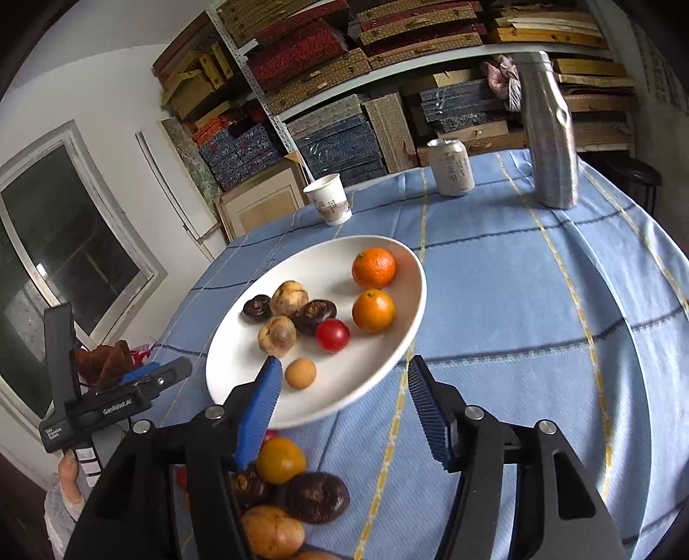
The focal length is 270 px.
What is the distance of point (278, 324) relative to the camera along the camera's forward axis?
0.25 meters

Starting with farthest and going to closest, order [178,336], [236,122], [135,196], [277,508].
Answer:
[236,122] > [135,196] > [178,336] > [277,508]

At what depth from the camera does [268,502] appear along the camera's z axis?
0.493 ft

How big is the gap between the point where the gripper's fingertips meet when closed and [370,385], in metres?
0.05

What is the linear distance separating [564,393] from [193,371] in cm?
43.1

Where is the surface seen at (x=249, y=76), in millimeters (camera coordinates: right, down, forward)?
(-484, -1090, 926)

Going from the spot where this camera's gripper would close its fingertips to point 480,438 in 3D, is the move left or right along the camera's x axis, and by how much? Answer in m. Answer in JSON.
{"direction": "right", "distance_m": 0.036}

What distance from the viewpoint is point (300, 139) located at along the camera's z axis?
3.923 feet

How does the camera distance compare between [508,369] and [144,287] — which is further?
[144,287]

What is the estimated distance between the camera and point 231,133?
1.29 metres

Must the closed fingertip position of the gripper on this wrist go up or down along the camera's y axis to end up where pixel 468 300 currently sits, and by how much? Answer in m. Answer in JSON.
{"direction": "up", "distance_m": 0.030}

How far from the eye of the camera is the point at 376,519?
12.5 cm

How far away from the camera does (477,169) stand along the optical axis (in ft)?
1.37

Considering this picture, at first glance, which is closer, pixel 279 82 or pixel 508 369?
pixel 508 369

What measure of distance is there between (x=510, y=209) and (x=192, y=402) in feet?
1.63

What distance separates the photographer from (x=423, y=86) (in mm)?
910

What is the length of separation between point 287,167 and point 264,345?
121.6 cm

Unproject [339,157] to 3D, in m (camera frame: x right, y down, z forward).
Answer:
(-0.034, -0.693, 1.220)

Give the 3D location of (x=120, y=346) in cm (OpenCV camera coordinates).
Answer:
(-68.1, 15.7, 57.2)

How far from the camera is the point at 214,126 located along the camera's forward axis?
124.7 centimetres

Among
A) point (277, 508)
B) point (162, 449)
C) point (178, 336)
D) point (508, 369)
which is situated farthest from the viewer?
point (178, 336)

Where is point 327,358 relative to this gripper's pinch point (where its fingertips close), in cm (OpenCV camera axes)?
(-1.9, 2.4, 11.4)

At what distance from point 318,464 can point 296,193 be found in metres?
1.31

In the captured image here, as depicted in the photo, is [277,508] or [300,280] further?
[300,280]

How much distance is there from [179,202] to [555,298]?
5.532 feet

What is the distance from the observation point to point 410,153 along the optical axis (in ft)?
3.76

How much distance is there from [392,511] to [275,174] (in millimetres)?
1425
